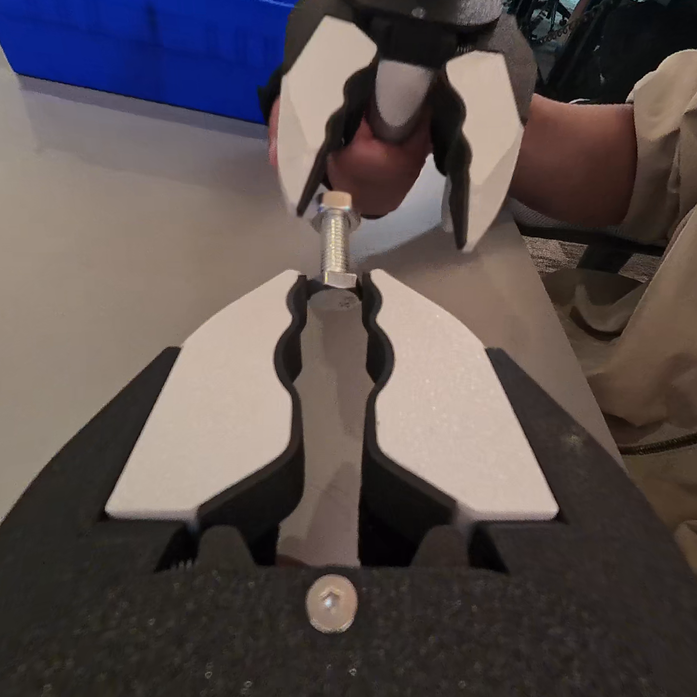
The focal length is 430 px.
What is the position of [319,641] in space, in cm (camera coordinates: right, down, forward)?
(-0.3, 3.1, 5.0)

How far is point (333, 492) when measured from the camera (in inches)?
7.83

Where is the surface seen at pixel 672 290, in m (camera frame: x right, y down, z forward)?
(0.213, -0.040, 0.284)

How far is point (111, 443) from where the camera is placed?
7.3 cm

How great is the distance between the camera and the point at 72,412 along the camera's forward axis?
195 millimetres

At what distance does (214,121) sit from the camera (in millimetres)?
366

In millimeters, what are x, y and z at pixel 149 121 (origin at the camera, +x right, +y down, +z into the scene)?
(-171, -196, 344)

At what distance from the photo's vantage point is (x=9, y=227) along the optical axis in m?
0.248

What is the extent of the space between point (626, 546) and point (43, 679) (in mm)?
71

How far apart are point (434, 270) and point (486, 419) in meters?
0.238

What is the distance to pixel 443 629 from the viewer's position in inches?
2.00

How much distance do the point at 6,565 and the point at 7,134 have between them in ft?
1.211

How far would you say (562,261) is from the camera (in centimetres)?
158.9

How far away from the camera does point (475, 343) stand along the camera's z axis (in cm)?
9.7

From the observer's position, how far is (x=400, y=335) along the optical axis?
0.099 meters
